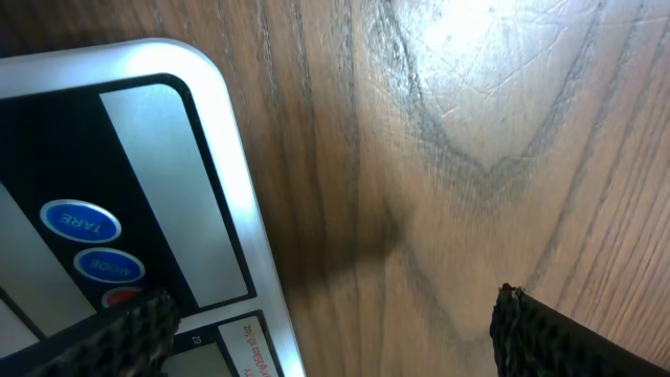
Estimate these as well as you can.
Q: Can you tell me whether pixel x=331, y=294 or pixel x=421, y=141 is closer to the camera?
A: pixel x=421, y=141
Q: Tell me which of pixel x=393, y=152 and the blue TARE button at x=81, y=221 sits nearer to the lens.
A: the blue TARE button at x=81, y=221
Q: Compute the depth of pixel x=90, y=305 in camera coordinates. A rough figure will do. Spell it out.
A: nine centimetres
